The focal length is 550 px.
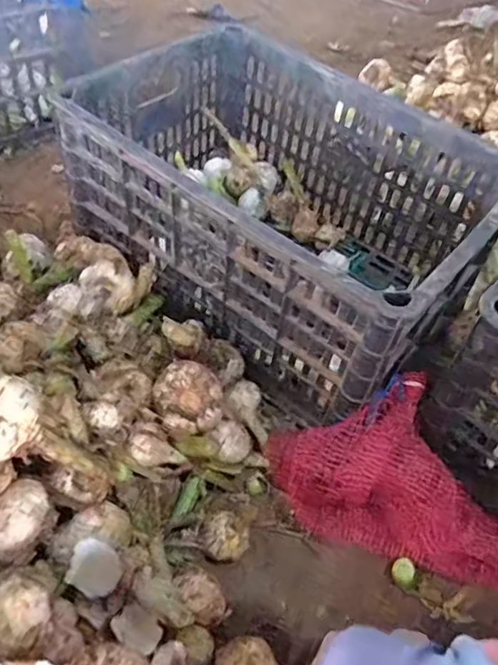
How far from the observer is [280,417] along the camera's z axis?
60.9 cm

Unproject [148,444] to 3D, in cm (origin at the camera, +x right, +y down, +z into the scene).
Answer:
(-8.8, 9.8, 48.4)

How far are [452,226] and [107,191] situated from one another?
0.414 meters

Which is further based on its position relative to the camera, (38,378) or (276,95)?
(276,95)

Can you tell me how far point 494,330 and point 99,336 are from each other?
0.352 meters

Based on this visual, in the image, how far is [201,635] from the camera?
0.437 m

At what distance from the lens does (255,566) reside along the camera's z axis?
49.7 centimetres

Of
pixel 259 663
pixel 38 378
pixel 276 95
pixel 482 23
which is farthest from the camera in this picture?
pixel 482 23

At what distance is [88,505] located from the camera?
0.443m

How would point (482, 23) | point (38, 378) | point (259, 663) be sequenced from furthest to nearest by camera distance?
1. point (482, 23)
2. point (38, 378)
3. point (259, 663)

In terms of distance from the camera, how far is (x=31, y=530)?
382mm

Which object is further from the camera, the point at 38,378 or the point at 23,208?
the point at 23,208

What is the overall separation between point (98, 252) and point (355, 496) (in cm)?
38.9

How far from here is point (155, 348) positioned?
595 millimetres

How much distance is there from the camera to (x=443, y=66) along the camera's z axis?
0.992 m

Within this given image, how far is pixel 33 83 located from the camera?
834 millimetres

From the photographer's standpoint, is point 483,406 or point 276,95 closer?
point 483,406

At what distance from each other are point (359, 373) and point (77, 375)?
0.243m

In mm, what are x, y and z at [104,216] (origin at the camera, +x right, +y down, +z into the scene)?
(-166, -134, 640)

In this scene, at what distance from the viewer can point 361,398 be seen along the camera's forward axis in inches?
19.90

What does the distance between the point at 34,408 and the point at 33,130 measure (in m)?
0.658

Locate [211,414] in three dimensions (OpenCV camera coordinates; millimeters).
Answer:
(-35, 76, 509)

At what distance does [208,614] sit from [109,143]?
432 mm
